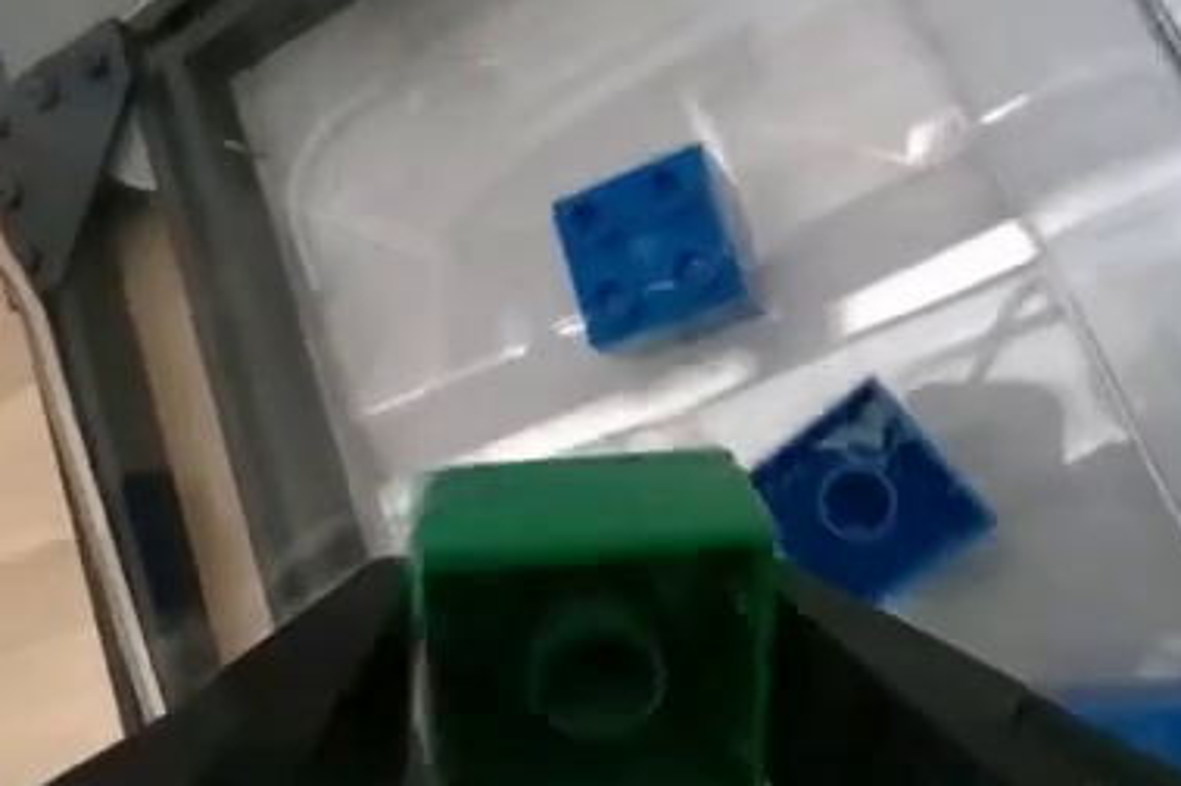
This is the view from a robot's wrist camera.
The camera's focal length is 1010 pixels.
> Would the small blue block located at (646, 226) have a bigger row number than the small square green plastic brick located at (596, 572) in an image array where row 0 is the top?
No
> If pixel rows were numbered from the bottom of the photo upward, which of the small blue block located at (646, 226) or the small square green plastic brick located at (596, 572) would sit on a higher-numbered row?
The small blue block
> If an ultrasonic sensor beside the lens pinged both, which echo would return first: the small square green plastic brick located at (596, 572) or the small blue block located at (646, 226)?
The small square green plastic brick
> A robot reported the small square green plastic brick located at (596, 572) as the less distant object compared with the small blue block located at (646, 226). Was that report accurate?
Yes
